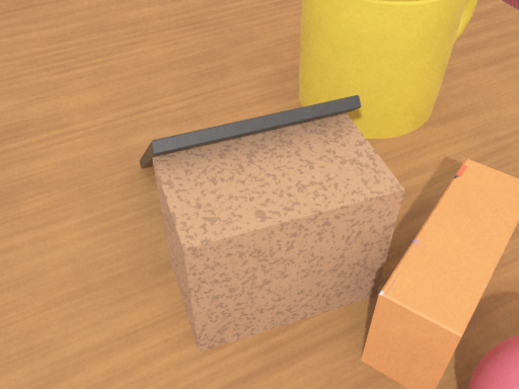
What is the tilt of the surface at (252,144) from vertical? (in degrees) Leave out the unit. 90
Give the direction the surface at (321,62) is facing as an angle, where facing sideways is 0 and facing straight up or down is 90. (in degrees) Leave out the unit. 1
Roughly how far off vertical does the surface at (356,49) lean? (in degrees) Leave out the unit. 1
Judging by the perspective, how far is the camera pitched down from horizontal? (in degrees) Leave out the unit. 46
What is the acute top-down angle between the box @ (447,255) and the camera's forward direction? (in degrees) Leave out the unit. 34
